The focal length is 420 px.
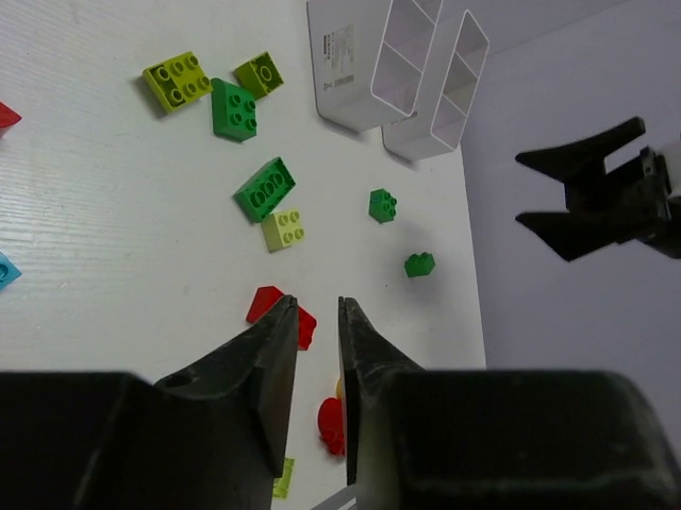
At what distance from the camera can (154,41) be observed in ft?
1.024

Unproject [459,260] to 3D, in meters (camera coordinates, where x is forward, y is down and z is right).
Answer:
(0.757, 0.003, 0.230)

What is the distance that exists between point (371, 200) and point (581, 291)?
0.489 m

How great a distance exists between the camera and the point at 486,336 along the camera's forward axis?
85.9cm

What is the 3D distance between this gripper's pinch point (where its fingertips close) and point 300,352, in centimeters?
25.9

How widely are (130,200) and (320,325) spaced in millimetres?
219

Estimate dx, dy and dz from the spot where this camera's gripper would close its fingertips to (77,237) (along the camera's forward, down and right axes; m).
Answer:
(0.103, -0.030, -0.150)

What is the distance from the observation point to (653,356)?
2.280 feet

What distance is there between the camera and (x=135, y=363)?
0.271m

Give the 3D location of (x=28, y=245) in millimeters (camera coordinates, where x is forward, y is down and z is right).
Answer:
(232, -7, -171)

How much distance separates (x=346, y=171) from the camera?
1.642 ft

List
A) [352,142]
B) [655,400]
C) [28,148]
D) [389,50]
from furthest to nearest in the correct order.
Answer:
[655,400], [352,142], [389,50], [28,148]

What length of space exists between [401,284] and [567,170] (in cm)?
24.2

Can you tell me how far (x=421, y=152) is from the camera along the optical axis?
60.6 centimetres

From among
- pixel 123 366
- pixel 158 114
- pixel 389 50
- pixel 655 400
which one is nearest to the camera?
pixel 123 366

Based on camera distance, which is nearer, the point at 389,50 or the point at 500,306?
the point at 389,50

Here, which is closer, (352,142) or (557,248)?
(557,248)

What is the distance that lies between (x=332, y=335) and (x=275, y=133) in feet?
0.699

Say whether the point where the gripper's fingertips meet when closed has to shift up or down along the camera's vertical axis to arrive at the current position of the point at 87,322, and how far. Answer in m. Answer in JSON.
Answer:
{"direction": "down", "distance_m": 0.022}

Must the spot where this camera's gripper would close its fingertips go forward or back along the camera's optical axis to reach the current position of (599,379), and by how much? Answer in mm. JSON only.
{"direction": "back", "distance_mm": 115}

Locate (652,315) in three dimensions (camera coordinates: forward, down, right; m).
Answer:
(0.699, 0.095, 0.542)

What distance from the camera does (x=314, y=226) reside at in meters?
0.438

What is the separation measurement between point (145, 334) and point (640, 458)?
292 millimetres

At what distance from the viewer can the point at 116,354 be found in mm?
263

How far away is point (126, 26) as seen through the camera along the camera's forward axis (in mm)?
295

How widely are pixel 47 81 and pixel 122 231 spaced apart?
9.9 cm

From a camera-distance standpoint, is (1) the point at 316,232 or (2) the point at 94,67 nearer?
(2) the point at 94,67
